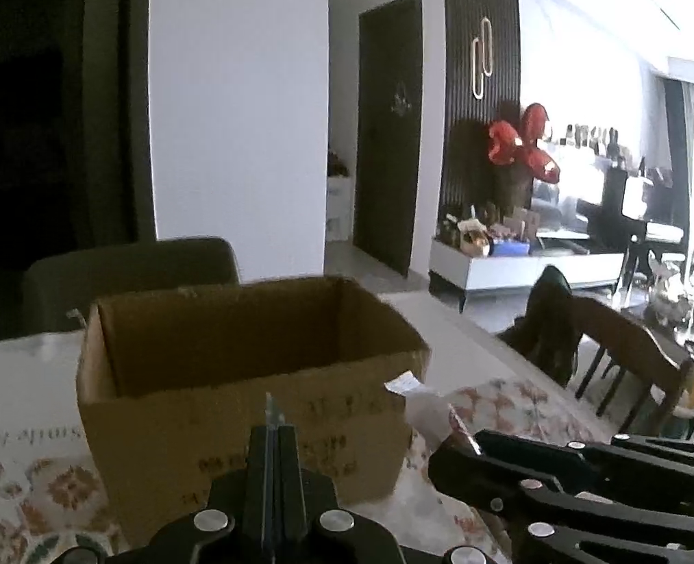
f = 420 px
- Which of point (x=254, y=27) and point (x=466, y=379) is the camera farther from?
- Point (x=254, y=27)
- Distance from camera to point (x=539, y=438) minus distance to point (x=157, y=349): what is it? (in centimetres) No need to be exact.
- 8 centimetres
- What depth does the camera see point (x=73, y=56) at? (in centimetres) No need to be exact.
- 109 centimetres
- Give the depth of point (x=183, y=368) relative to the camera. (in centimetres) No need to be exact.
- 36 centimetres
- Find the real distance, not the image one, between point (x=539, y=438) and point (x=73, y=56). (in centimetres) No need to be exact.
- 165 centimetres
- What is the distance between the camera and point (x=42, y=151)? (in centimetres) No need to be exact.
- 114 centimetres
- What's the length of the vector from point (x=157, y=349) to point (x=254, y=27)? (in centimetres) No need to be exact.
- 122 centimetres
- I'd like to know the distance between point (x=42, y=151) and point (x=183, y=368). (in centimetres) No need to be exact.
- 132 centimetres
